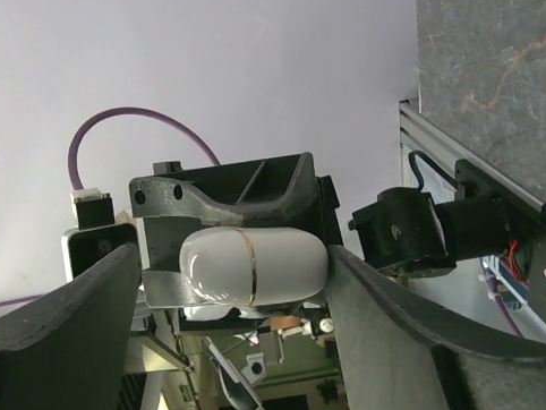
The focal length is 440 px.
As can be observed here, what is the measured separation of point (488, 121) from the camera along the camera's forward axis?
477mm

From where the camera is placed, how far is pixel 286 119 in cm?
72.5

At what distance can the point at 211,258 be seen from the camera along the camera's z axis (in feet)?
0.436

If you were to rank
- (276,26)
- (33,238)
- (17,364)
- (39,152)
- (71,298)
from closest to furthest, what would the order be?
(17,364), (71,298), (276,26), (39,152), (33,238)

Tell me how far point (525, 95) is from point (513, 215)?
116mm

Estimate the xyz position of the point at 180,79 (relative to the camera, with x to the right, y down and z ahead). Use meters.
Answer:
(-0.144, -0.195, 0.674)

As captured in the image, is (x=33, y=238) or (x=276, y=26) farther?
(x=33, y=238)

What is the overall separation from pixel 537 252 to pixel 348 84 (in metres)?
0.390

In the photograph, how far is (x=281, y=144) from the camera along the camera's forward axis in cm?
74.4

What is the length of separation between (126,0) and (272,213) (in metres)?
0.590

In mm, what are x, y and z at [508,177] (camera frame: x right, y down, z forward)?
(238, -29, 465)

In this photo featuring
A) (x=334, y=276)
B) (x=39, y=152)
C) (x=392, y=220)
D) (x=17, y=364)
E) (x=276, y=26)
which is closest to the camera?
(x=17, y=364)

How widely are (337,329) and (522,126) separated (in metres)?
0.380

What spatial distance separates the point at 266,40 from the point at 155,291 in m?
0.521

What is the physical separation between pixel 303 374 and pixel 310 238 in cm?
583.3

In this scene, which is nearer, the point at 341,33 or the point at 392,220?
the point at 392,220

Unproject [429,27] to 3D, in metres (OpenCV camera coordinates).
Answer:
(0.199, -0.226, 0.567)

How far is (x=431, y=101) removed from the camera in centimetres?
61.2

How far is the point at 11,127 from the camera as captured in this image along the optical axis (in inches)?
26.62

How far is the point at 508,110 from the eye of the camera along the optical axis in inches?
17.24

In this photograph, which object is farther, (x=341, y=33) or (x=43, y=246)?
(x=43, y=246)

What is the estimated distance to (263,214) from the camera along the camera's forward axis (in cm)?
15.1

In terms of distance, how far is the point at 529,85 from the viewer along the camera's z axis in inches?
15.64
